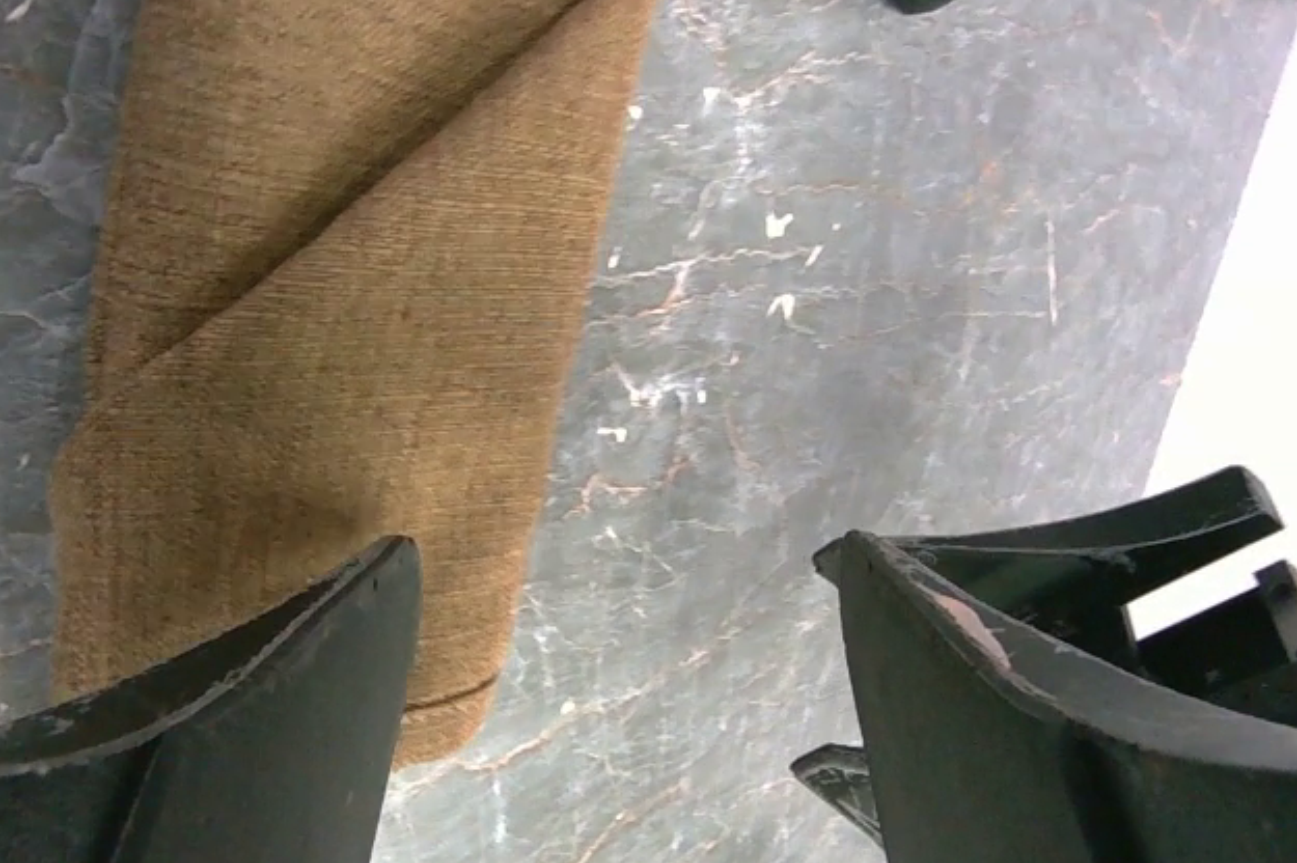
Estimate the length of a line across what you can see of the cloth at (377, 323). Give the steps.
True span ≈ 8.2 cm
Edge pixels: (97, 269), (567, 361)
Apparent span = sqrt((567 - 97)^2 + (361 - 269)^2) = 479 px
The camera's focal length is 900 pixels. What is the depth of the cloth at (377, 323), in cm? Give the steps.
Distance = focal length * true span / apparent span = 900 * 8.2 / 479 = 15.4 cm
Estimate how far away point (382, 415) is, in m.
0.154
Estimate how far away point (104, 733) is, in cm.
7.4
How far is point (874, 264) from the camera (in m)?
0.294
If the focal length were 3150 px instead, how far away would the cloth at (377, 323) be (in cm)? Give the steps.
Distance = focal length * true span / apparent span = 3150 * 8.2 / 479 = 53.9 cm
